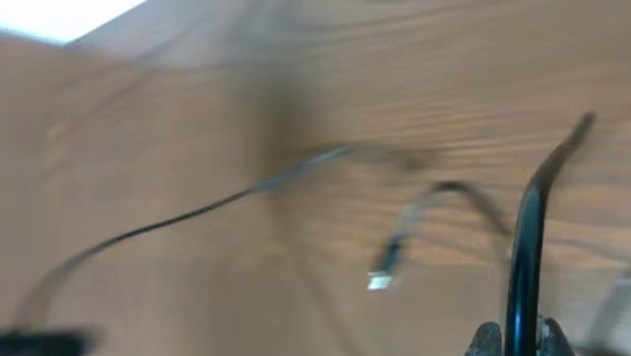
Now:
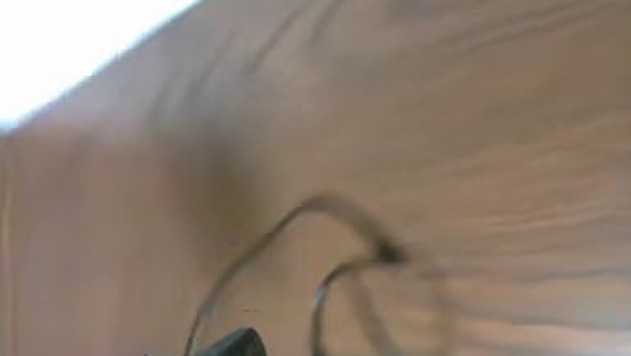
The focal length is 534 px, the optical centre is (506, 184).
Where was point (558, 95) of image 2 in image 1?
out of view
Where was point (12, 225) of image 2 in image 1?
[68, 145]
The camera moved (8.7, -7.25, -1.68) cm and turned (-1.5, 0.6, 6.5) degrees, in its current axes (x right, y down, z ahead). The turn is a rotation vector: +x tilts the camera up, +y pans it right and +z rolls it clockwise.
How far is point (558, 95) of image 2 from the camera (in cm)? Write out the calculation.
In image 1: out of view, so can't triangulate
Estimated depth ≈ 31.5 cm
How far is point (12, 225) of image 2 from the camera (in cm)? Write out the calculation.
In image 1: (68, 145)
Lens distortion: too large to triangulate
Estimated depth ≈ 87.4 cm
